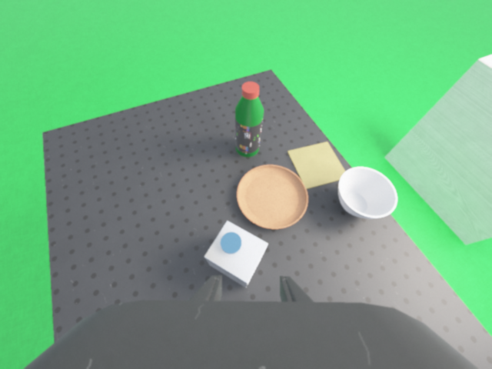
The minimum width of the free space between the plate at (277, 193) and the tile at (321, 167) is 1 centimetre.
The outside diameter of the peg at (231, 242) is 3 centimetres.
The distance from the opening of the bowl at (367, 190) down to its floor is 5 centimetres.
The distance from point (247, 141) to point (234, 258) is 24 centimetres.
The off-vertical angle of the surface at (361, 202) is 89°.
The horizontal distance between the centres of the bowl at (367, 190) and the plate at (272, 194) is 17 centimetres.
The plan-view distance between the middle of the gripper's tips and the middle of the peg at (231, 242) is 8 centimetres.
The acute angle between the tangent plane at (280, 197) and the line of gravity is 90°.
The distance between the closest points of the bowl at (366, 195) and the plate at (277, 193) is 6 centimetres.
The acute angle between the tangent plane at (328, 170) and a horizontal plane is 0°.
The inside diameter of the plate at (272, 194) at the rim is 14 centimetres.
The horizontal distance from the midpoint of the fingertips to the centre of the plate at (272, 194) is 20 centimetres.
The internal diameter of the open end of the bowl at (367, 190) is 10 centimetres.
